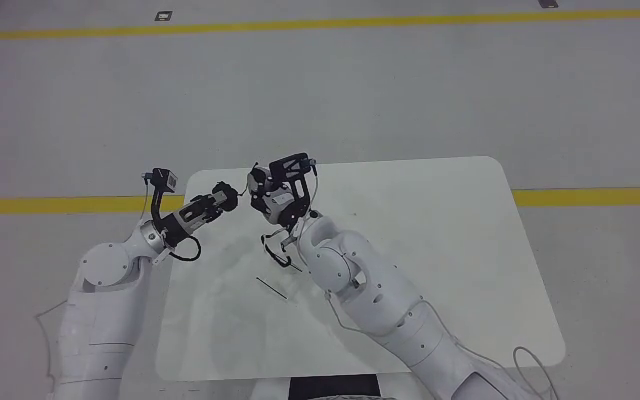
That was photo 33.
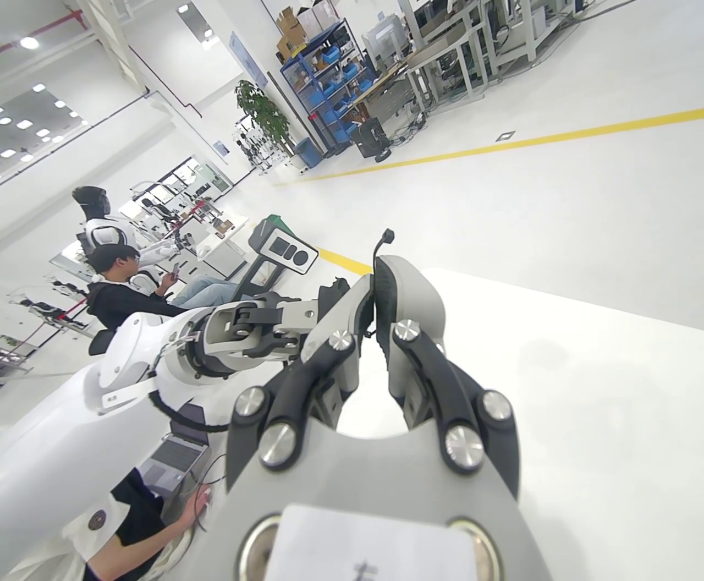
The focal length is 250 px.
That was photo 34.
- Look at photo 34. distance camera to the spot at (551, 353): 0.34 m
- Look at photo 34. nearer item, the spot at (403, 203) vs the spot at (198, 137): the spot at (403, 203)
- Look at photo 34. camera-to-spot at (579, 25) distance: 2.90 m
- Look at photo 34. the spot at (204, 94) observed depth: 5.17 m
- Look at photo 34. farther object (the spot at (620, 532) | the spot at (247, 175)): the spot at (247, 175)
